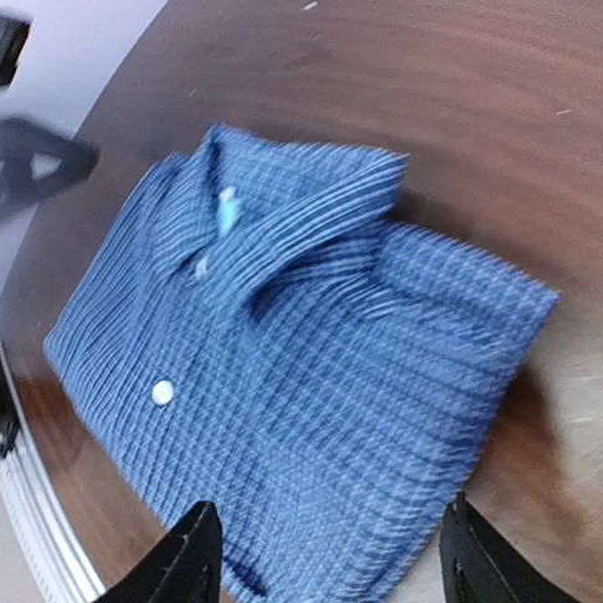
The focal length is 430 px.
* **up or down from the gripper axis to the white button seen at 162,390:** down
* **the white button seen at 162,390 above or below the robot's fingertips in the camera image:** above
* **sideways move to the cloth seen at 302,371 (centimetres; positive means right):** -1
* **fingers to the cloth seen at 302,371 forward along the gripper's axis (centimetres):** 10
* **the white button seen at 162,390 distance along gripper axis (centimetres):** 13
